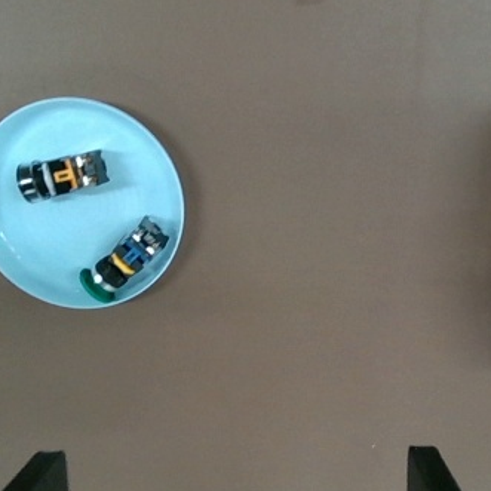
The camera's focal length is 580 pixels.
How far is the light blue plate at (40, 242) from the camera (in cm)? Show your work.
True size ≈ 18.3 cm
Opposite edges: (76, 98), (76, 307)
Apparent size = 307 - 98 = 209 px
Depth = focal length · true size / apparent size = 580 · 18.3 / 209 = 50.8 cm
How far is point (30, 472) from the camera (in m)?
0.135
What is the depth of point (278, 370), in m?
0.551
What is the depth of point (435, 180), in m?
0.504
